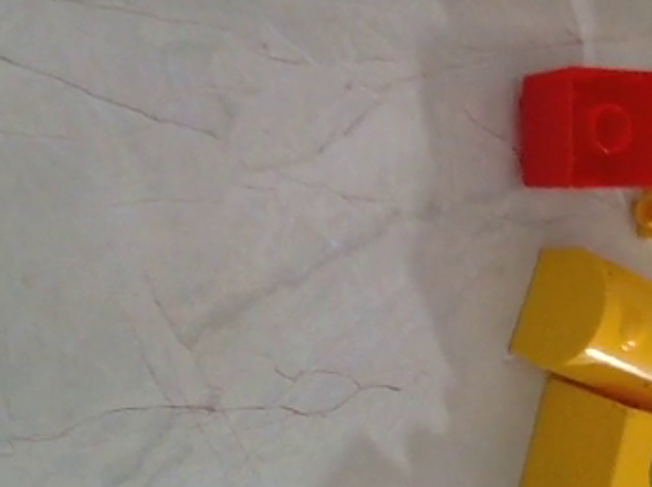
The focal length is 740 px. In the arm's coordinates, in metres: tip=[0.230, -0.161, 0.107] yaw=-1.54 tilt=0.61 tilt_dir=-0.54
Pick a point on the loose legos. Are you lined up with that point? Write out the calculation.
Loose legos: pixel (617, 329)
Where the gripper would land, going straight down: (143, 336)
Offset right in the picture ~ 0.113 m
Offset up in the picture ~ -0.001 m
Picture right, in the arm's axes = (cos(yaw), sin(yaw)) = (cos(-1.54), sin(-1.54)) = (0.031, -1.000)
Picture up, in the arm's axes = (-sin(yaw), cos(yaw)) = (1.000, 0.031)
Move = offset right * picture right + offset up * picture up = 0.113 * (0.031, -1.000) + (-0.001) * (1.000, 0.031) = (0.003, -0.113) m
New position = tip + move = (0.230, -0.161) + (0.003, -0.113) = (0.233, -0.274) m
Distance to move = sqrt(0.003**2 + (-0.113)**2) = 0.113 m
Lined up (within 0.02 m)? 0.113 >= 0.02, so no
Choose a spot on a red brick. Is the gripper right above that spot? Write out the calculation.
Red brick: pixel (592, 125)
Where the gripper would land, going straight down: (143, 336)
Offset right in the picture ~ 0.113 m
Offset up in the picture ~ 0.051 m
Picture right, in the arm's axes = (cos(yaw), sin(yaw)) = (cos(-1.54), sin(-1.54)) = (0.031, -1.000)
Picture up, in the arm's axes = (-sin(yaw), cos(yaw)) = (1.000, 0.031)
Move = offset right * picture right + offset up * picture up = 0.113 * (0.031, -1.000) + 0.051 * (1.000, 0.031) = (0.055, -0.111) m
New position = tip + move = (0.230, -0.161) + (0.055, -0.111) = (0.285, -0.272) m
Distance to move = sqrt(0.055**2 + (-0.111)**2) = 0.124 m
Lined up (within 0.02 m)? 0.124 >= 0.02, so no
